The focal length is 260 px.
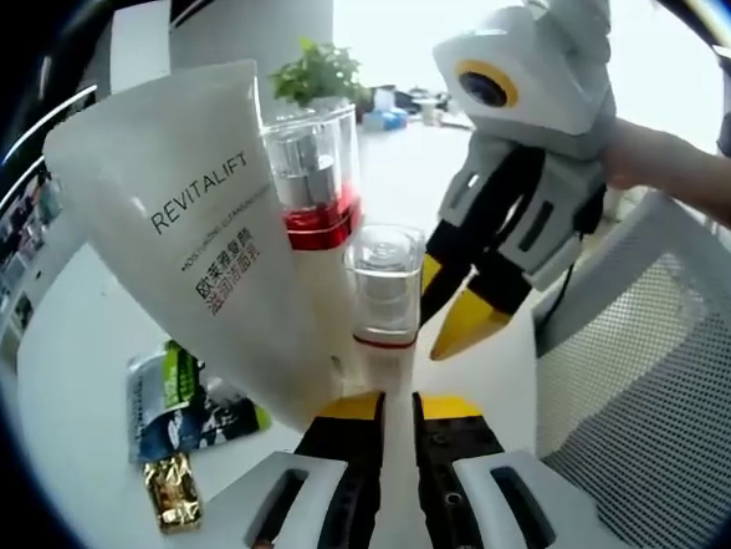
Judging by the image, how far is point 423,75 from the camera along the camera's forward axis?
63.31 inches

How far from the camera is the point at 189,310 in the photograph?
4.7 centimetres

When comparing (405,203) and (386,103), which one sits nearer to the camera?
(405,203)

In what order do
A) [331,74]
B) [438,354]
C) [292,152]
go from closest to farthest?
[292,152], [438,354], [331,74]

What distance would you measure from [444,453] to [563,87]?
124 millimetres

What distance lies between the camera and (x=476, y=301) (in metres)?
0.113

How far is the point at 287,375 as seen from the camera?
0.275 ft

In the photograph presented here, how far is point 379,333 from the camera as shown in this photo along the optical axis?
0.100m

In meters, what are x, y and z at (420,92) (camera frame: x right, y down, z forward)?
(0.273, -0.977, 1.151)

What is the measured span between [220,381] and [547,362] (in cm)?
25.0

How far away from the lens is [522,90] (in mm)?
66

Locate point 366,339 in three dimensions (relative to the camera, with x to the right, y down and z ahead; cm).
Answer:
(0.0, 2.6, 10.4)

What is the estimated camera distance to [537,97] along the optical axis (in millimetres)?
64

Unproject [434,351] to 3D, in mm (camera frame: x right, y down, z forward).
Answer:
(36, 40, 130)

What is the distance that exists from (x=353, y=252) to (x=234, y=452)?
0.165 metres

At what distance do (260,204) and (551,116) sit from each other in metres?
0.105

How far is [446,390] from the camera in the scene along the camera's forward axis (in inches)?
6.48

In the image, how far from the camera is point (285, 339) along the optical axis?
0.081 metres

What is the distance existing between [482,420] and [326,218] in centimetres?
8.9

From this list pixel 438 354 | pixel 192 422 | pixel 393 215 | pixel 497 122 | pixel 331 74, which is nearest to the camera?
pixel 497 122

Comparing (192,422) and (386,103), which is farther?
(386,103)

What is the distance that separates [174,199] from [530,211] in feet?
0.415
